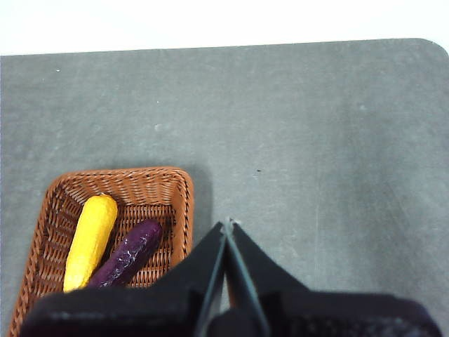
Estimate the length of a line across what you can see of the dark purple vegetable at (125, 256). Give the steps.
Physical span ≈ 3.7 cm
Edge pixels: (116, 248), (139, 269)
Span in pixels = √((139 − 116)² + (269 − 248)²) = 31 px
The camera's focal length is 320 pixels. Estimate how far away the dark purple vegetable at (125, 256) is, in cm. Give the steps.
Depth = focal length × physical span / span in pixels = 320 × 3.7 / 31 = 38.2 cm
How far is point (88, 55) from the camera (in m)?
0.627
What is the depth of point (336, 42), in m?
0.631
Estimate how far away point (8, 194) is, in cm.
48.3
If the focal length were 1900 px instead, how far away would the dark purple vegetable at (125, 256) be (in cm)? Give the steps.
Depth = focal length × physical span / span in pixels = 1900 × 3.7 / 31 = 226.8 cm
